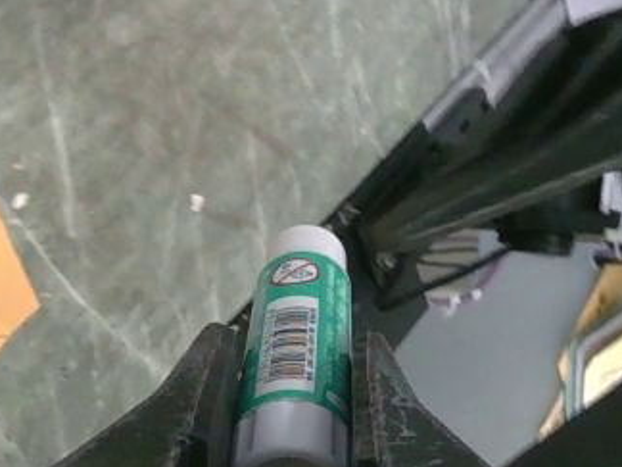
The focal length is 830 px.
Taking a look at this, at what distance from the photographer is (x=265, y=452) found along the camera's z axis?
9.0cm

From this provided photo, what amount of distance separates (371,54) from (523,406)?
393 millimetres

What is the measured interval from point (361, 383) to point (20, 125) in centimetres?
30.6

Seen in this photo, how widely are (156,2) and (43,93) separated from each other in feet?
0.28

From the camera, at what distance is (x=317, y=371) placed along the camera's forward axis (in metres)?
0.12

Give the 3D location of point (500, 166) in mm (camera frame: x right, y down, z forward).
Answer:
(41, -15, 180)

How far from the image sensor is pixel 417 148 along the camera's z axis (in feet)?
2.04

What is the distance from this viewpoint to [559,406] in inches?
33.69

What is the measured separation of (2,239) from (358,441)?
0.30 meters

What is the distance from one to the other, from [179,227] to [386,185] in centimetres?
18.7

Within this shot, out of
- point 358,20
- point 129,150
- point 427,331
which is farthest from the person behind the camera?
point 427,331

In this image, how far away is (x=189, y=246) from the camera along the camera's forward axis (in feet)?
1.51

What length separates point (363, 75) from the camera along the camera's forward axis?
571 mm

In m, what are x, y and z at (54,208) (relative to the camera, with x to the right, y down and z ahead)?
(-0.121, -0.012, 0.397)

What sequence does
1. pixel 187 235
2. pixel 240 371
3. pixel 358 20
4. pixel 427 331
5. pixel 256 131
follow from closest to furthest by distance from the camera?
pixel 240 371
pixel 187 235
pixel 256 131
pixel 358 20
pixel 427 331

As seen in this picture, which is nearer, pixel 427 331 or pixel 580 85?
pixel 580 85

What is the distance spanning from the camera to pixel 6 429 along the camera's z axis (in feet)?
1.26

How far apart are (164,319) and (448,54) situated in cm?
33.2

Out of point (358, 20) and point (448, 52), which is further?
point (448, 52)

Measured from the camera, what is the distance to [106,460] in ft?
0.29

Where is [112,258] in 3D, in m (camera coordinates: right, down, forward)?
(-0.100, 0.013, 0.424)

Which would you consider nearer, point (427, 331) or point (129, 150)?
point (129, 150)

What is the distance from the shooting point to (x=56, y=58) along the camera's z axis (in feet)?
1.29
